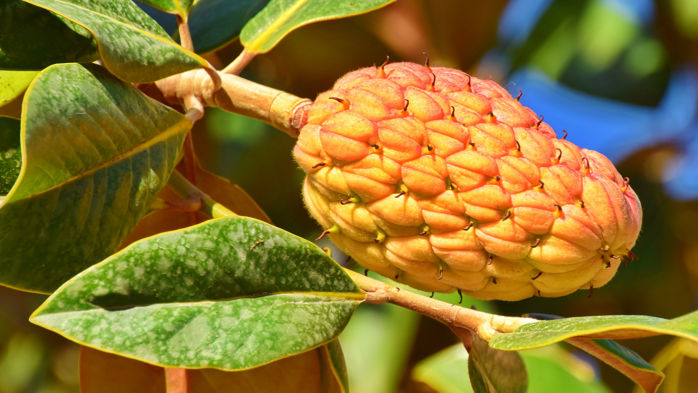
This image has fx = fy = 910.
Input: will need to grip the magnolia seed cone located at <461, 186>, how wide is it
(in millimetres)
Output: ~59mm
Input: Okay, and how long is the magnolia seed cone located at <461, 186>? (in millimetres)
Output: ~95mm
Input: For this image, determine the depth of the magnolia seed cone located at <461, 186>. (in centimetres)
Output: ~24.2cm
